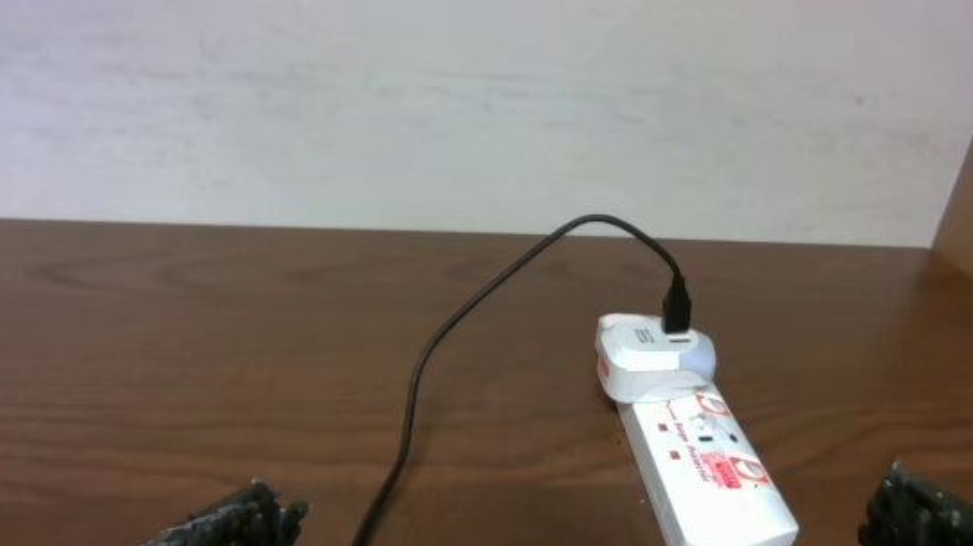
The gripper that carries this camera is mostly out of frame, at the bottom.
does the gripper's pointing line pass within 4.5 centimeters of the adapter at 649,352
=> No
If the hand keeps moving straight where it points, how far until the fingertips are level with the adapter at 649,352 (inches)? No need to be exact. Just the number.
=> 9
